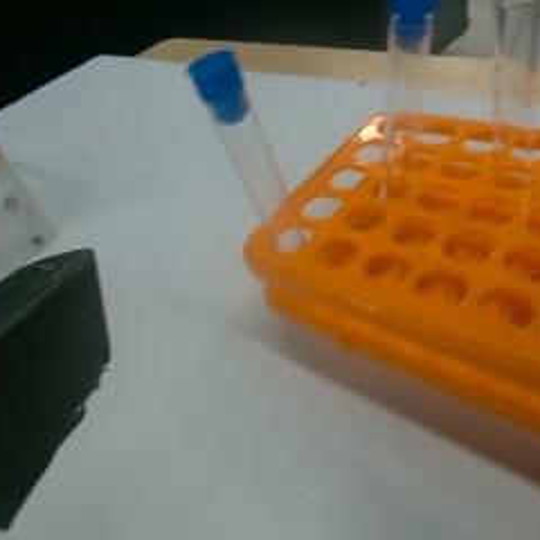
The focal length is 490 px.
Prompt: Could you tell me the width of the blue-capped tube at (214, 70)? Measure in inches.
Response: 0.5

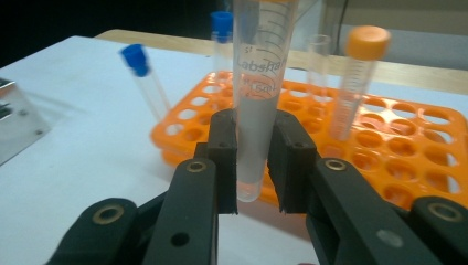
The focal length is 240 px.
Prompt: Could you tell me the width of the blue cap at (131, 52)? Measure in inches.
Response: 0.5

